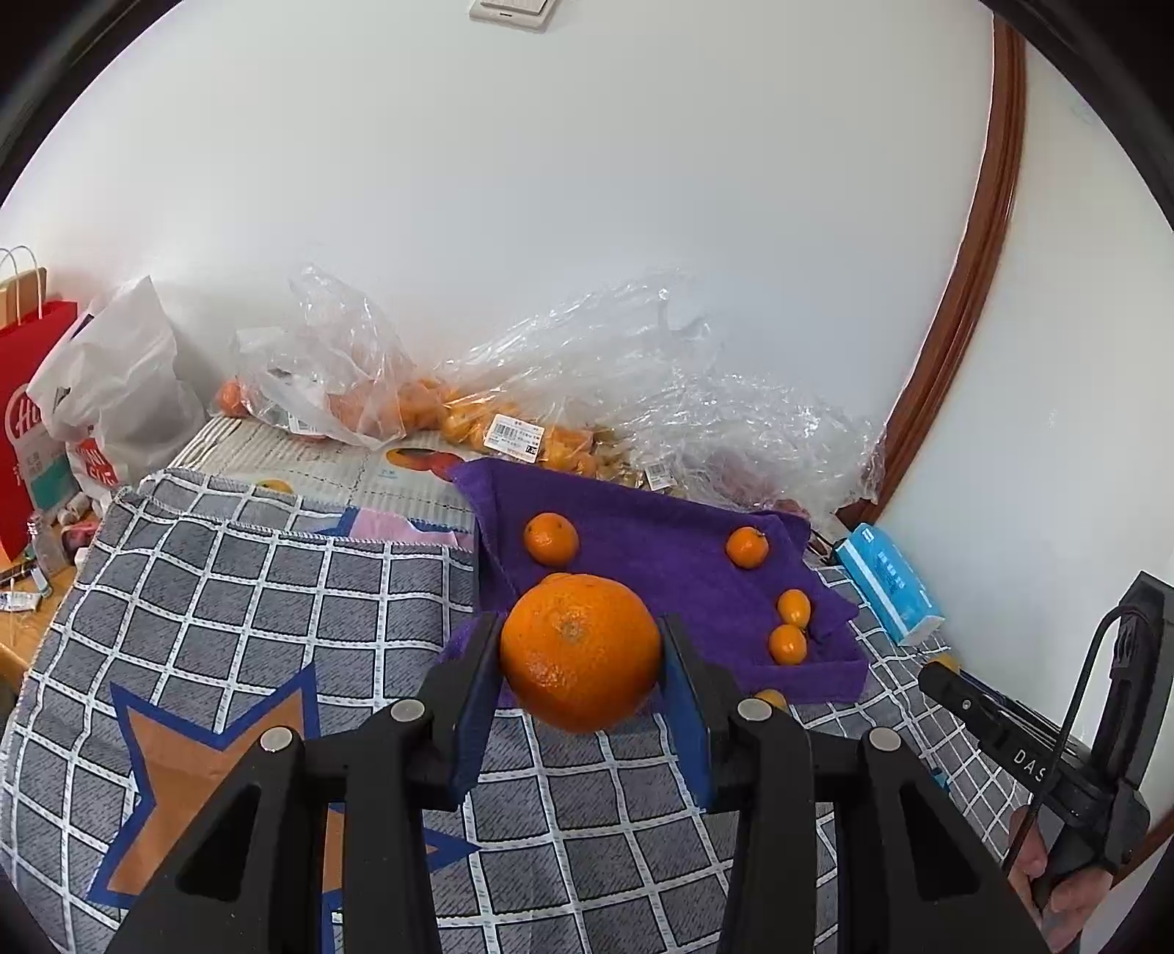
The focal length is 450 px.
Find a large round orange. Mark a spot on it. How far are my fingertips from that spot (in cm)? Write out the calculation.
Where the fingertips would meet: at (579, 628), depth ≈ 13.1 cm
Large round orange: at (580, 641), depth ≈ 9.5 cm
Ahead = object depth − fingertip depth = 9.5 − 13.1 = -3.6 cm
Right of the fingertips ≈ 0.0 cm
Down from the fingertips ≈ -0.7 cm
Total distance = √(ahead² + right² + down²) = √((-3.6)² + 0.0² + (-0.7)²) = 3.7 cm
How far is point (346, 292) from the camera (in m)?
0.265
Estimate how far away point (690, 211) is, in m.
0.432
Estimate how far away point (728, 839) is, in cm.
19.5
